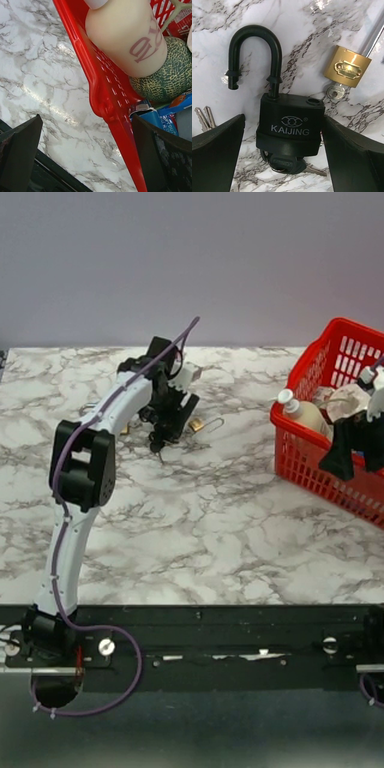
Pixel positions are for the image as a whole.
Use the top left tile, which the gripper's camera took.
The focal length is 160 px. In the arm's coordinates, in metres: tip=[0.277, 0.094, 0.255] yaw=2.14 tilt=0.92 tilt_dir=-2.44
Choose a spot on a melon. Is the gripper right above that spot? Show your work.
Melon: at (169, 73)
Where the gripper would land: (108, 109)
Gap right in the picture ≈ 0.106 m
Gap up in the picture ≈ 0.060 m
Picture right, in the arm's axes = (cos(yaw), sin(yaw)) = (cos(2.14), sin(2.14)) = (-0.539, 0.842)
Picture up, in the arm's axes = (-sin(yaw), cos(yaw)) = (-0.842, -0.539)
Move = gap right × picture right + gap up × picture up = 0.106 × (-0.539, 0.842) + 0.060 × (-0.842, -0.539) = (-0.108, 0.057) m
Goal = tip + move = (0.277, 0.094) + (-0.108, 0.057) = (0.169, 0.151) m
Distance to move = √((-0.108)² + 0.057²) = 0.122 m
Lined up (within 0.02 m)? 0.122 ≥ 0.02, so no
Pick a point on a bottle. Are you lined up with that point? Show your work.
Bottle: at (128, 36)
Where the gripper would land: (108, 109)
Gap right in the picture ≈ 0.042 m
Gap up in the picture ≈ 0.085 m
Picture right, in the arm's axes = (cos(yaw), sin(yaw)) = (cos(2.14), sin(2.14)) = (-0.539, 0.842)
Picture up, in the arm's axes = (-sin(yaw), cos(yaw)) = (-0.842, -0.539)
Move = gap right × picture right + gap up × picture up = 0.042 × (-0.539, 0.842) + 0.085 × (-0.842, -0.539) = (-0.094, -0.010) m
Goal = tip + move = (0.277, 0.094) + (-0.094, -0.010) = (0.183, 0.084) m
Distance to move = √((-0.094)² + (-0.010)²) = 0.095 m
Lined up (within 0.02 m)? 0.095 ≥ 0.02, so no
